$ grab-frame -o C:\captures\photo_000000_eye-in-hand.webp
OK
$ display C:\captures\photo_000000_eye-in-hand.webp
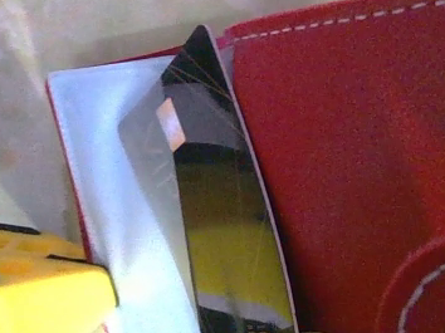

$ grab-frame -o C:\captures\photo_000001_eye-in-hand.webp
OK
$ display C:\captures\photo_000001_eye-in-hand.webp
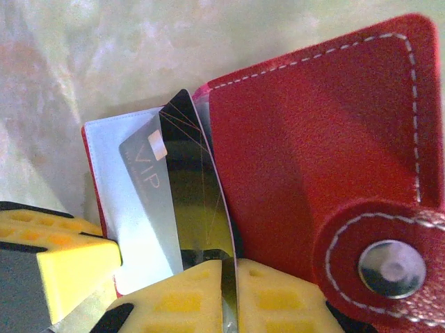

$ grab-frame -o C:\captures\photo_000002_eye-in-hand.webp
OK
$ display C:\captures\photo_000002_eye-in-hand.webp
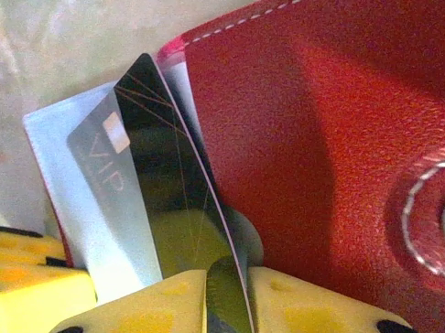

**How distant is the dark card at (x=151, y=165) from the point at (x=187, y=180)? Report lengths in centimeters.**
1.4

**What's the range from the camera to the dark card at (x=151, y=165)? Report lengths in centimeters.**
10.7

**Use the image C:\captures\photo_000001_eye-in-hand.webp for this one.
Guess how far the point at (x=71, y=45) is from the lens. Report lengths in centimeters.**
15.6

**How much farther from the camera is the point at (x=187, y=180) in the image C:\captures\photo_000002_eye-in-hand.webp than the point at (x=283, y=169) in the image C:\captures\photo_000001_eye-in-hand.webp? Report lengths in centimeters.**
2.0

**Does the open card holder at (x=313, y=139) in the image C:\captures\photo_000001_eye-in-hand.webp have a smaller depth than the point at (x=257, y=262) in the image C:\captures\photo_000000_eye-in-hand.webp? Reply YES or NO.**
YES

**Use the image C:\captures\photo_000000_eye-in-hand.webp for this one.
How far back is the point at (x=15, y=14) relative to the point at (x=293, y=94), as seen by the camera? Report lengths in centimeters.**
10.0

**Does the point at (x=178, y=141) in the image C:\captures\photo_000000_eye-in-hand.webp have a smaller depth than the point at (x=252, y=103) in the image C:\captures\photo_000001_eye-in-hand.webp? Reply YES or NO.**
NO

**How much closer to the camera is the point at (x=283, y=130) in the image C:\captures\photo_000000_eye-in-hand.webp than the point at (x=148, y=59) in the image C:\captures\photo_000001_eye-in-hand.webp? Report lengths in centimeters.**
3.9

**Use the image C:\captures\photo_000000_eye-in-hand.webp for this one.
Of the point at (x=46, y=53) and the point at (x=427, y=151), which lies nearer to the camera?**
point at (x=427, y=151)

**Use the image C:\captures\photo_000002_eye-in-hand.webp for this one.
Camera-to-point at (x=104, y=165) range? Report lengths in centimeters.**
12.1

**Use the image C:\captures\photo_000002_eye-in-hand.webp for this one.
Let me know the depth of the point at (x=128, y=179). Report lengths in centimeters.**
11.5

